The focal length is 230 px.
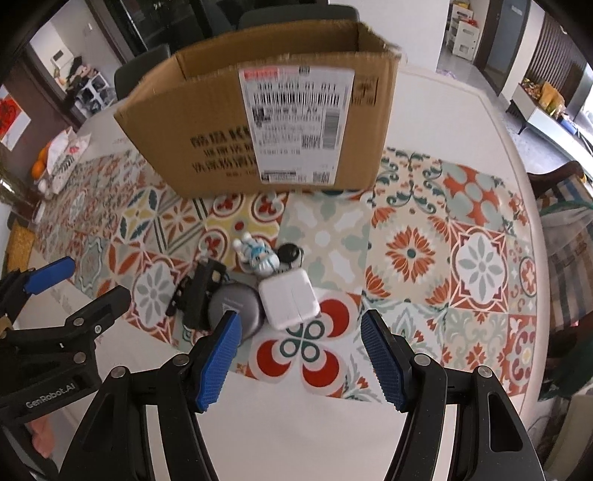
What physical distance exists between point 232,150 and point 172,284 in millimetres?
162

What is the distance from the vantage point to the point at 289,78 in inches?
4.88

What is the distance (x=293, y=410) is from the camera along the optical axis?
171 mm

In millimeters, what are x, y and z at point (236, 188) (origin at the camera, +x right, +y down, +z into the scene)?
(-66, -58, 246)

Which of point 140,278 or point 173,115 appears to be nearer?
point 173,115

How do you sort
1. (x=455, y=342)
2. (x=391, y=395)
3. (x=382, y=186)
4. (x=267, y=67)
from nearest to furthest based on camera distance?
(x=391, y=395) < (x=267, y=67) < (x=455, y=342) < (x=382, y=186)

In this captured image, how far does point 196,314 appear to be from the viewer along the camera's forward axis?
191mm

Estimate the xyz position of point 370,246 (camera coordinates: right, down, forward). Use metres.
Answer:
(0.073, 0.005, 0.220)

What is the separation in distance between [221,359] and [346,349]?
5.58 inches

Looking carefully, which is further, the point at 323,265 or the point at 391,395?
the point at 323,265

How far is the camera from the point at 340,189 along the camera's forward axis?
249mm

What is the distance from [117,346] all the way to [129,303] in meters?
0.19

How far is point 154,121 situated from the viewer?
148mm

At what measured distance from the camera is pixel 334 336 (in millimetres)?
193

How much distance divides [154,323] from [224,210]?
159mm

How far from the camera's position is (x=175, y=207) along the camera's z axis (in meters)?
0.28

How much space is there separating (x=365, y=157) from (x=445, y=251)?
0.422ft

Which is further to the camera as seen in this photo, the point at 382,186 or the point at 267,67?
the point at 382,186

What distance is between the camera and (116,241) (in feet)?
0.90

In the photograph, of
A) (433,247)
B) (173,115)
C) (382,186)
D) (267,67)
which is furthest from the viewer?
(382,186)

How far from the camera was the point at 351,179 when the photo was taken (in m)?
0.22

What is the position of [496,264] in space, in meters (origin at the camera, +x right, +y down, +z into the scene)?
(0.229, 0.023, 0.190)

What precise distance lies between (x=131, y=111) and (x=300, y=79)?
139 mm
